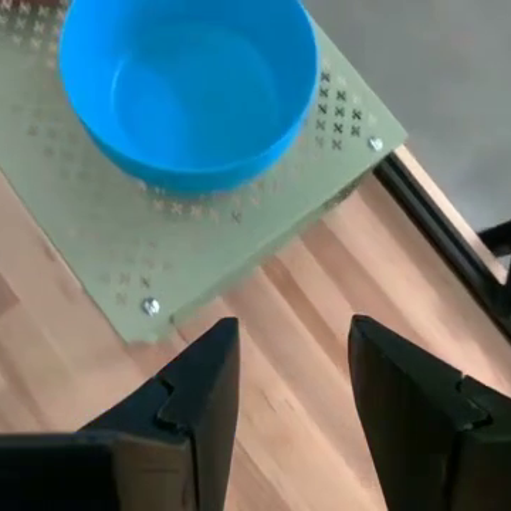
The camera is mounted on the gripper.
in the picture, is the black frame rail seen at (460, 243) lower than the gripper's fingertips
no

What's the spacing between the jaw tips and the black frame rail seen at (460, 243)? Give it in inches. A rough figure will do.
14 in

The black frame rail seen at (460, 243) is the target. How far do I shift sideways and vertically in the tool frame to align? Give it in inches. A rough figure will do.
7 in to the right and 3 in down

